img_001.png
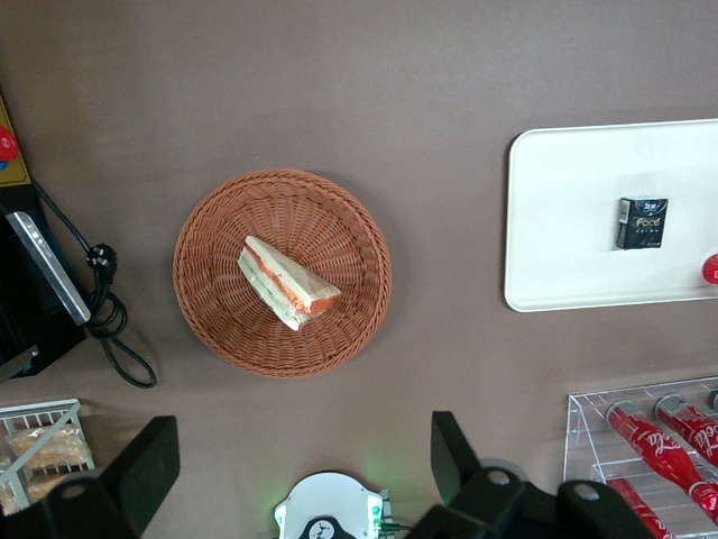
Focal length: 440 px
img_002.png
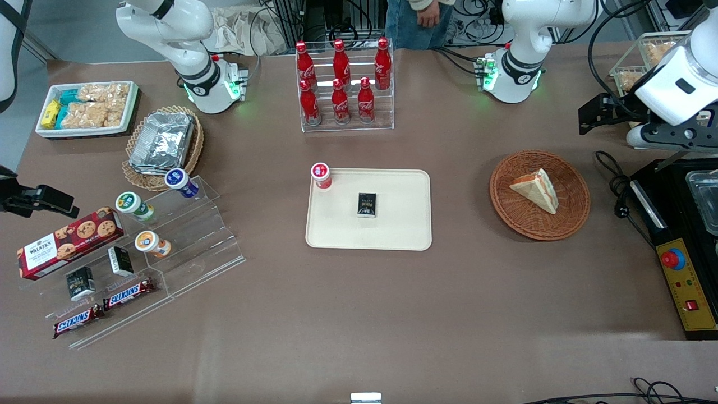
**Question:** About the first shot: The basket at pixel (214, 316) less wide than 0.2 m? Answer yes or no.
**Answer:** no

